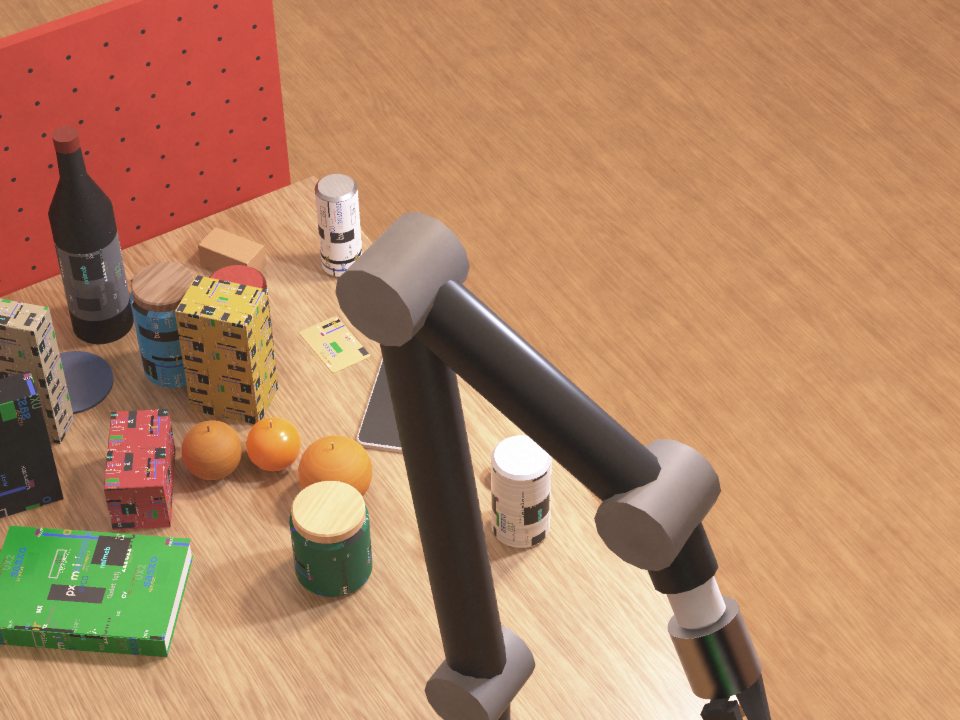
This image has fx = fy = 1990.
(1) Tell me the distance from the camera to pixel (x=771, y=301). Answer in a sentence.
Solution: Its depth is about 3.83 meters.
(2) farther from camera: the box seen at (x=230, y=251) or the jar seen at (x=331, y=539)? Answer in a sentence.
Solution: The box is farther.
(3) How far from the camera would you say pixel (x=255, y=420) is? Tell me briefly.
Solution: Somewhere near 2.36 meters.
(4) please estimate depth for the card seen at (x=334, y=344)
Tell me briefly.
Solution: 2.46 meters from the camera.
